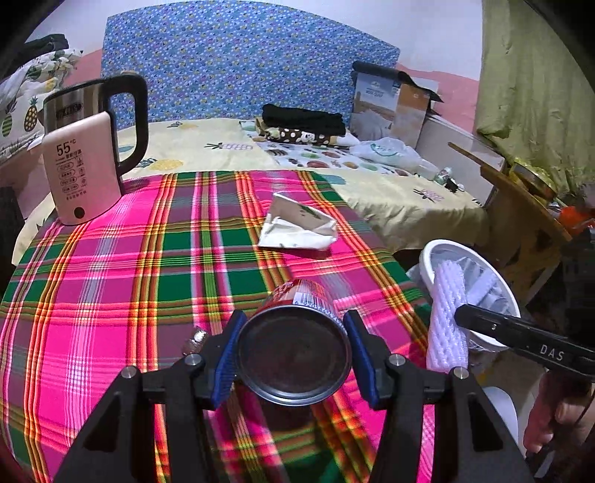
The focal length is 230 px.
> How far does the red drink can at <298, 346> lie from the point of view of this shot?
0.098 metres.
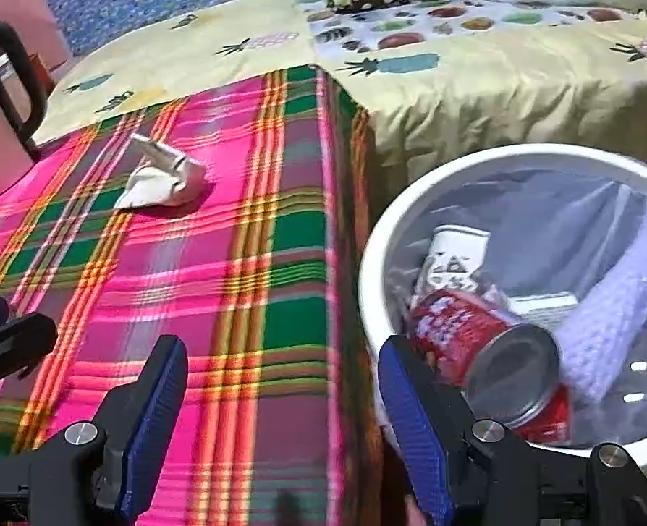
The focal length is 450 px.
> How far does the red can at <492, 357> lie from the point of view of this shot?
0.175 metres.
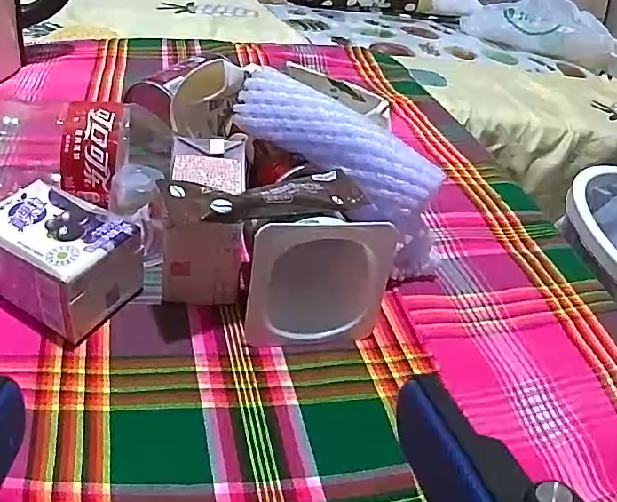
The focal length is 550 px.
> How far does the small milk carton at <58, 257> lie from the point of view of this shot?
0.207 metres.
